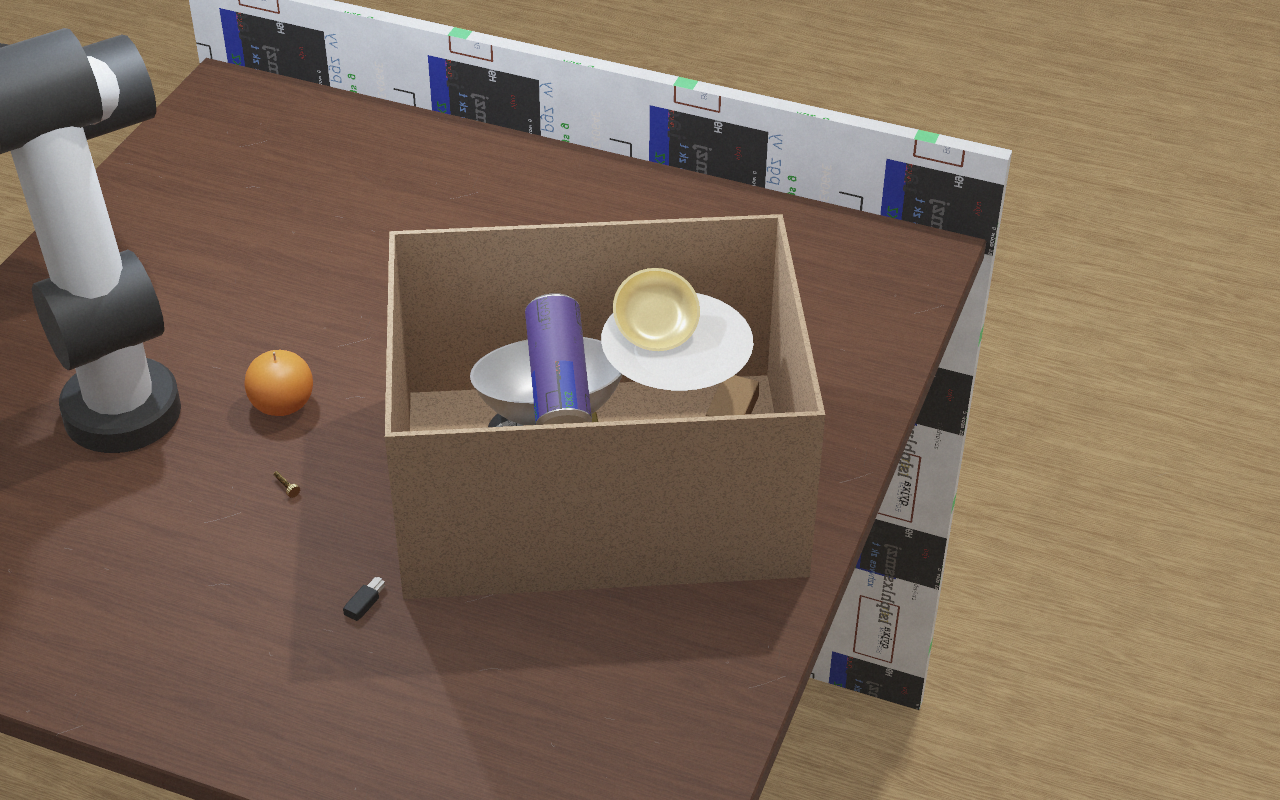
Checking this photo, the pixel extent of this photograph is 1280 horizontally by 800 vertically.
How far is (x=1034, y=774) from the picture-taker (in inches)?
113.13

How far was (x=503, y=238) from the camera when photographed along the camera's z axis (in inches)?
79.49

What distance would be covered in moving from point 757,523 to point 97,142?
98.48 inches

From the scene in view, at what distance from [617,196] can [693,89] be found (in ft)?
0.522

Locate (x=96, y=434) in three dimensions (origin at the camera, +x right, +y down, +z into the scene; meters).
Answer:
(-0.564, 0.036, 2.063)

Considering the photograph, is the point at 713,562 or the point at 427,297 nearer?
the point at 713,562

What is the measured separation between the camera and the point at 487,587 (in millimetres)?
1937

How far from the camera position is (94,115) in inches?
75.00

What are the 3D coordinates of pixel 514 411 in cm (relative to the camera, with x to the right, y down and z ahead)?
(-12.2, 1.1, 192.5)

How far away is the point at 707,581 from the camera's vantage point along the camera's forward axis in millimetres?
1956

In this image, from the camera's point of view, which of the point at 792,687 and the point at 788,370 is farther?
the point at 788,370

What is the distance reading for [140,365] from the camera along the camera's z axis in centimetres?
206.5

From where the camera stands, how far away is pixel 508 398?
2.012m

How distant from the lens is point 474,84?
2.495 meters

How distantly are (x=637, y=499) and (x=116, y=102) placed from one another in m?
0.716

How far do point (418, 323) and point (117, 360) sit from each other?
309 millimetres

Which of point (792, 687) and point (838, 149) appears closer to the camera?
point (792, 687)

